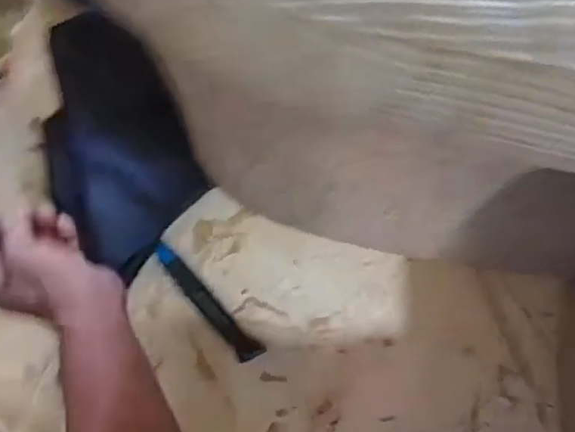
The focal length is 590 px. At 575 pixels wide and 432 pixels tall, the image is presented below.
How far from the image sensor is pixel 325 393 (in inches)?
25.89

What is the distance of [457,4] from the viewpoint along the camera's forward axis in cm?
18.6

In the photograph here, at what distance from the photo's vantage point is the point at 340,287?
2.161 ft

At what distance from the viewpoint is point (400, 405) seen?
0.65 meters

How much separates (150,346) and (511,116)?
1.785 feet

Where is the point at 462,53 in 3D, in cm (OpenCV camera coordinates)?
(5.8, -5.4, 19.3)

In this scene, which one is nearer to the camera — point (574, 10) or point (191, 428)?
point (574, 10)

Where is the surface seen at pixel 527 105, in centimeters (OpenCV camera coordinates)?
(8.4, -3.9, 20.2)

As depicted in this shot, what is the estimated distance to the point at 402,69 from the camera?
19.9cm

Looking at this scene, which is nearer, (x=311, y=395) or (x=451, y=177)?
(x=451, y=177)

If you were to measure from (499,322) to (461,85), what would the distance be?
1.656 feet

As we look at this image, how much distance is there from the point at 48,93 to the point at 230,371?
0.36m

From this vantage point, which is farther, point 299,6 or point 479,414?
point 479,414

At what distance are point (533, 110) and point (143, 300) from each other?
53.6 cm

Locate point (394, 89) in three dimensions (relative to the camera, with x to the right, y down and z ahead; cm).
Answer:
(3.8, -4.4, 20.4)

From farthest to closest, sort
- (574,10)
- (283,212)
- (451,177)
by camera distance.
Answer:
(283,212), (451,177), (574,10)

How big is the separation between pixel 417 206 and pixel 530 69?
1.147 ft

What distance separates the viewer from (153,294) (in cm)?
66.7

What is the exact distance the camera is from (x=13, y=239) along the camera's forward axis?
0.50m

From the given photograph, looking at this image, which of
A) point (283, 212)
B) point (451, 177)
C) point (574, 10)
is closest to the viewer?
point (574, 10)

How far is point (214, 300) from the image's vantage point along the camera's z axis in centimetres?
66.2

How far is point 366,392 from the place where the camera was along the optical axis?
655 millimetres
